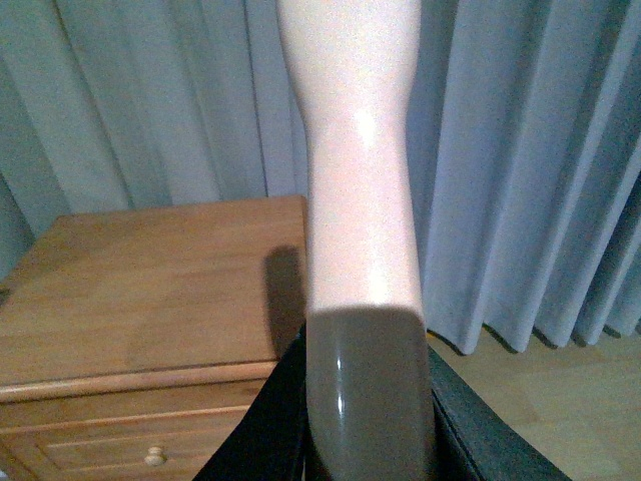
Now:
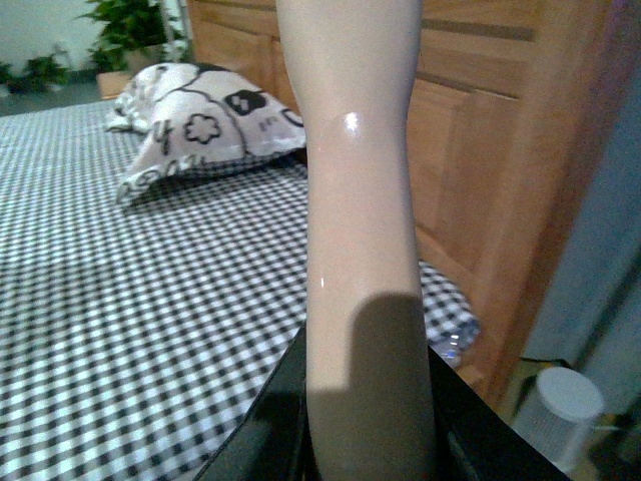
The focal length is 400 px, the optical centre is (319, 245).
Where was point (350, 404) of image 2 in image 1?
moved
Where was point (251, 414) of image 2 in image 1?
on the gripper
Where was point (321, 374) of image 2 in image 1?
moved
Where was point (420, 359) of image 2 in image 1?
on the gripper
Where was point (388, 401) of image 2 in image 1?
on the gripper
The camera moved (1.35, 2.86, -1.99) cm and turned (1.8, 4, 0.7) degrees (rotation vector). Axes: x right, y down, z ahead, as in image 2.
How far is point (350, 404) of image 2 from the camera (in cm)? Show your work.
In image 1: it moved, so can't triangulate
Estimated depth ≈ 6.7 cm
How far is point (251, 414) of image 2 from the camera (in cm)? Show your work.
In image 1: it moves with the camera, so can't triangulate
Estimated depth ≈ 6.7 cm
